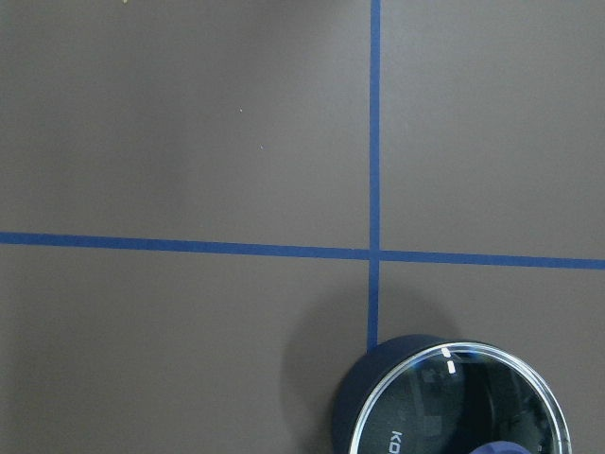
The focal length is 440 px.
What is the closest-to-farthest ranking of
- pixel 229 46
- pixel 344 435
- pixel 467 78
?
pixel 344 435
pixel 229 46
pixel 467 78

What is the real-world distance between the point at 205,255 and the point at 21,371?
17.6cm

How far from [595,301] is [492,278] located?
0.11 meters

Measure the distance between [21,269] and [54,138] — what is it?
11.6 cm

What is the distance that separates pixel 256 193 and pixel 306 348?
0.488 ft

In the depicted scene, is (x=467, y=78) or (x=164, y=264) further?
(x=467, y=78)

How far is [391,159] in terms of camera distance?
0.43 m

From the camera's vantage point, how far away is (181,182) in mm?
396

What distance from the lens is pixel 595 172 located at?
459 millimetres

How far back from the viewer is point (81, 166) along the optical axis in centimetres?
38.5

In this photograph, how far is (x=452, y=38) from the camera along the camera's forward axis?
0.45 meters

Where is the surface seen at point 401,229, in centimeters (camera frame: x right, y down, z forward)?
(9.5, 0.0, 42.2)

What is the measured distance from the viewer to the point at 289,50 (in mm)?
424

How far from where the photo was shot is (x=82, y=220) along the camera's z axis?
1.249 ft

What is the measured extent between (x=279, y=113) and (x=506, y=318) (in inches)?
11.69

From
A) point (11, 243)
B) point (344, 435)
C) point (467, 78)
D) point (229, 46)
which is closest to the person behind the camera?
point (344, 435)

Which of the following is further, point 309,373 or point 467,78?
point 467,78

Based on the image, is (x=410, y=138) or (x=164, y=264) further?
(x=410, y=138)

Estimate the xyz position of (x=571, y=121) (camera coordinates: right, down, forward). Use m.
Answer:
(0.283, -0.113, 0.461)

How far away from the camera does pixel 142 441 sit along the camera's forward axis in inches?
14.57

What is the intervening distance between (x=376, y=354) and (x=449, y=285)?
102 mm

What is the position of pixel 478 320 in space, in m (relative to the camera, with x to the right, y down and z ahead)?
(0.171, 0.088, 0.425)

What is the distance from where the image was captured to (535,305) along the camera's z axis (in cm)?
43.5
